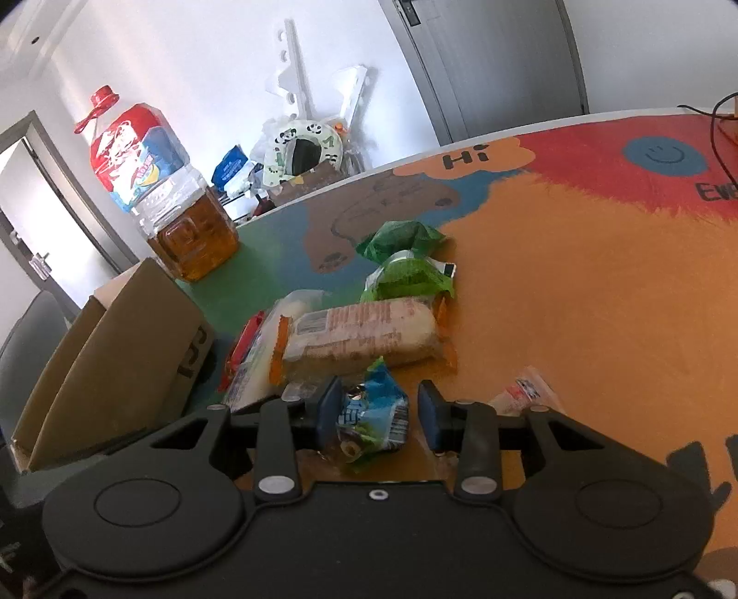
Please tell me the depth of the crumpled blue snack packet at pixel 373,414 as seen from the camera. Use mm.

130 mm

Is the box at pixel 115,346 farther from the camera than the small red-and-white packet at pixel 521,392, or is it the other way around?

the box

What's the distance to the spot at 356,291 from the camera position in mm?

260 mm

